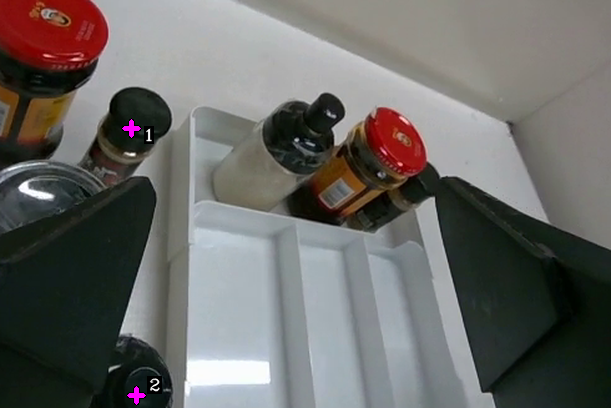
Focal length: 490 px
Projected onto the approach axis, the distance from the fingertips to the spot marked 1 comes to 11.3 cm.
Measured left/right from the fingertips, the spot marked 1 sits 10.6 cm to the left.
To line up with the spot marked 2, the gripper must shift left.
